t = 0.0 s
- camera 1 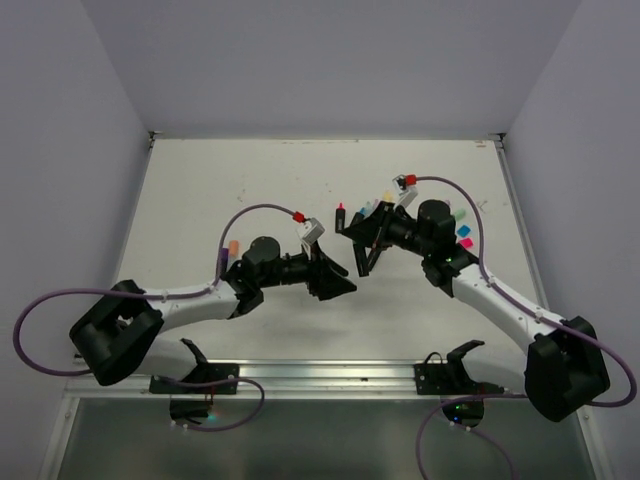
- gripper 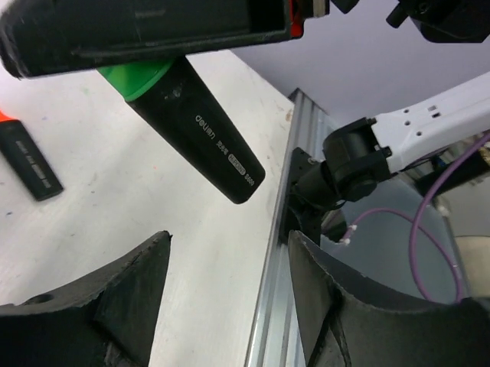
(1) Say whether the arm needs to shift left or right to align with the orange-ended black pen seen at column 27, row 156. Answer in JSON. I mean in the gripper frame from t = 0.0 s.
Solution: {"answer": "left"}
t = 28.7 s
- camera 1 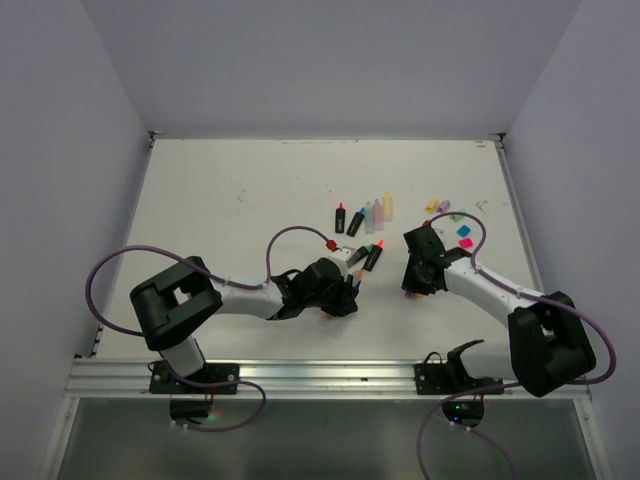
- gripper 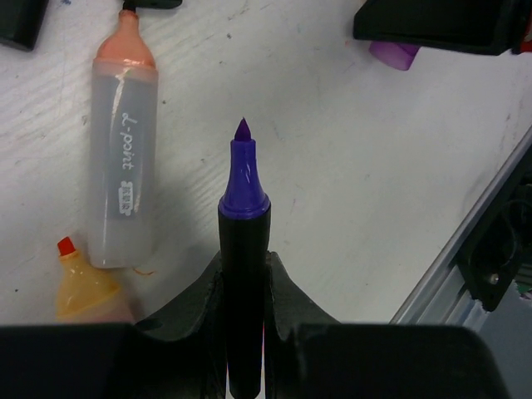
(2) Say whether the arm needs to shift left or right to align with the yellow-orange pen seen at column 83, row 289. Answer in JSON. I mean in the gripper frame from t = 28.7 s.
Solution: {"answer": "left"}
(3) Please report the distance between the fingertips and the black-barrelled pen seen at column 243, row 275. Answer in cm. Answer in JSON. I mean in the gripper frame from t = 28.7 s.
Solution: {"answer_cm": 3.9}
